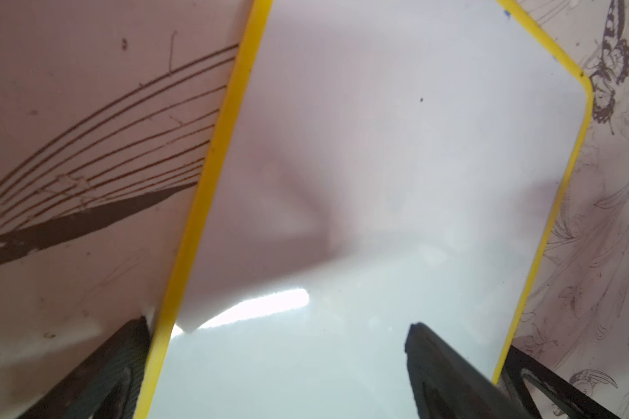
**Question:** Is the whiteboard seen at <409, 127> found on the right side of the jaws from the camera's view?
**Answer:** Yes

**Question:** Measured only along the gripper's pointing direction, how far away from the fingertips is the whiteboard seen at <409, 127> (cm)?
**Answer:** 5.4 cm

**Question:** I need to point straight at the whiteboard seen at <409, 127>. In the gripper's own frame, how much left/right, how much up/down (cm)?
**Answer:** Right 5.5 cm; up 5.2 cm

